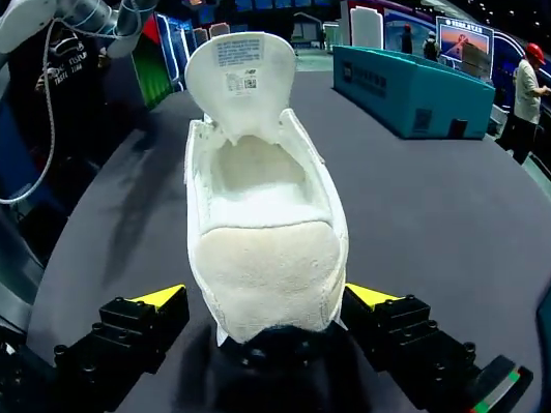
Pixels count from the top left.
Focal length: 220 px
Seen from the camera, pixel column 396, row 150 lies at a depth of 30.3 cm.
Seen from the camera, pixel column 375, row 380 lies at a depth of 10.4 cm.
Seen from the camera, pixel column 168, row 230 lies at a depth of 22.2 cm.
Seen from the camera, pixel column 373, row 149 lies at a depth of 30.6 cm.
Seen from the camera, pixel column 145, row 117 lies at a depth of 58.7 cm.
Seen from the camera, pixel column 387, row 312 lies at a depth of 7.2 cm.
